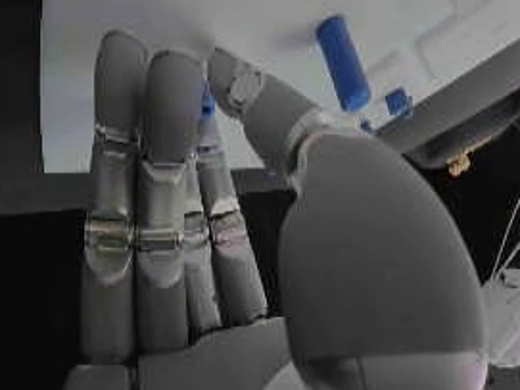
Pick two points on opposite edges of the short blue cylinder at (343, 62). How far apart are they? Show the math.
True span ≈ 4.3 cm
Endpoints: (328, 17), (358, 108)
Span in the image = √((358 − 328)² + (108 − 17)²) = 96 px
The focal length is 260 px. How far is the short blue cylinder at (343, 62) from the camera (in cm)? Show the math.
Distance from the camera = focal length × true span / span in the image = 260 × 4.3 / 96 = 11.6 cm
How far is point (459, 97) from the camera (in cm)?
36.9
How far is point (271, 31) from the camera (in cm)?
13.4
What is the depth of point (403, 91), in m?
0.24
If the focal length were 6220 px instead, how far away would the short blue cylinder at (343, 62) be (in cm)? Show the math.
Distance from the camera = focal length × true span / span in the image = 6220 × 4.3 / 96 = 278.6 cm
